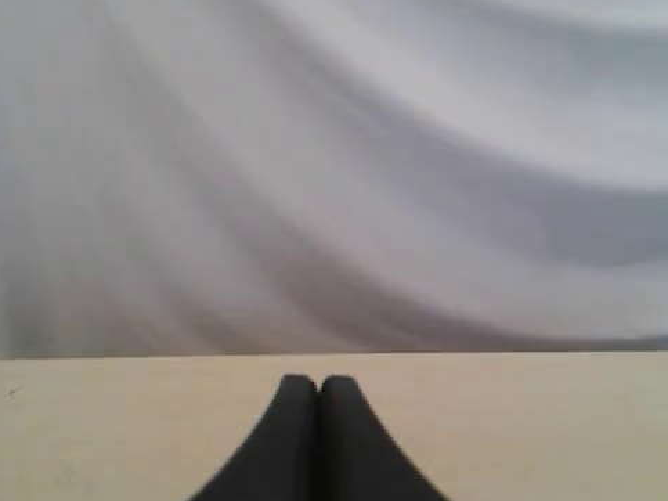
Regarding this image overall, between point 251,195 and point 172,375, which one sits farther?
point 251,195

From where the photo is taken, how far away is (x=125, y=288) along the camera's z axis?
1090 millimetres

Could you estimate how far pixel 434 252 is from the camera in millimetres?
1075

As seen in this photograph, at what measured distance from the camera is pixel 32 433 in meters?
0.569

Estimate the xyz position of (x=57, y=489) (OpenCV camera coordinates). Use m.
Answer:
(-0.204, 0.176, 0.497)

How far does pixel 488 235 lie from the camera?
1.072 m

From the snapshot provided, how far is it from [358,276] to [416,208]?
0.458 ft

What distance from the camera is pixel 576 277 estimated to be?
43.91 inches

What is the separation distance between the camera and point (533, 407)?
0.582 metres

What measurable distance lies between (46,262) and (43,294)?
0.193 feet

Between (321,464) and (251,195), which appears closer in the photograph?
(321,464)

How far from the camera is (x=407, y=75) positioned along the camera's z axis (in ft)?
3.141

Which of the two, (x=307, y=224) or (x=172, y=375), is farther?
(x=307, y=224)

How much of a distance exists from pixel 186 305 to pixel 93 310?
154 mm

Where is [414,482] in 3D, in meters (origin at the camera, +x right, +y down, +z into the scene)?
(0.010, 0.028, 0.083)

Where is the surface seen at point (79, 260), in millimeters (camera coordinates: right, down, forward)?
(-406, 17, 1072)

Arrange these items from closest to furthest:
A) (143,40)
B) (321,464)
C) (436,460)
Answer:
(321,464) → (436,460) → (143,40)

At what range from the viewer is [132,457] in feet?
1.745

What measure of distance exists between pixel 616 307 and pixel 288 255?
1.785 feet

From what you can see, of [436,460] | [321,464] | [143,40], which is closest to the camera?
[321,464]

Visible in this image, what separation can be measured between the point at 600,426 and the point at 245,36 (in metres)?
0.656

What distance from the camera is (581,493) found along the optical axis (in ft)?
1.567

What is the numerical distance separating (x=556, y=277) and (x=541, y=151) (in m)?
0.216
